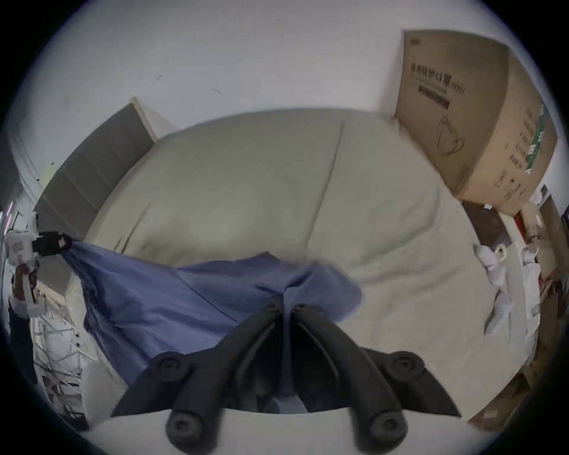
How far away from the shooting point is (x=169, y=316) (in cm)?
23.2

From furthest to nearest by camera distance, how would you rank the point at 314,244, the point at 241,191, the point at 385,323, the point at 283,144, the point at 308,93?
1. the point at 308,93
2. the point at 283,144
3. the point at 241,191
4. the point at 314,244
5. the point at 385,323

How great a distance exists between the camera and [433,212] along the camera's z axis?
0.293 meters

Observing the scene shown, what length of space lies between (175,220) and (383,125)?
2.676 feet

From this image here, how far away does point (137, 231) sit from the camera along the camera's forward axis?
0.363 meters

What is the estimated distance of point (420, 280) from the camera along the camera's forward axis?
0.224 m

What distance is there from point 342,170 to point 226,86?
0.755m

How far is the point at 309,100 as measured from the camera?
2.205ft

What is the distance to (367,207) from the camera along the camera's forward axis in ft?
1.045

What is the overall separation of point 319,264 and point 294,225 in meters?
0.088

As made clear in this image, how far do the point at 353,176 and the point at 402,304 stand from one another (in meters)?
0.296

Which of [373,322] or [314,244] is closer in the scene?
[373,322]

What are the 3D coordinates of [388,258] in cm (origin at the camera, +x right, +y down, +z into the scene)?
(18.1, 5.4, 25.5)

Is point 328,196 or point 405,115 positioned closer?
point 328,196

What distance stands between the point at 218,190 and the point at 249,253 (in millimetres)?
203

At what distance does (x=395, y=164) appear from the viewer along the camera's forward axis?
15.40 inches

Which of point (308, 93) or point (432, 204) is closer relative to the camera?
point (432, 204)

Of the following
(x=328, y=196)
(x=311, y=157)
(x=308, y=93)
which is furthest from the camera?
(x=308, y=93)

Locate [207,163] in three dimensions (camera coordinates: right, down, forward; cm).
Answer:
(-24.8, -20.6, 48.0)

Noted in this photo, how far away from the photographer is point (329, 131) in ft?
1.682

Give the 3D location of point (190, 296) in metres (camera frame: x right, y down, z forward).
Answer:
(-0.161, 0.117, 0.246)

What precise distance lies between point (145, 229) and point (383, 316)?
0.571 m

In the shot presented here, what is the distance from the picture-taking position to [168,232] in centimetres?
34.4
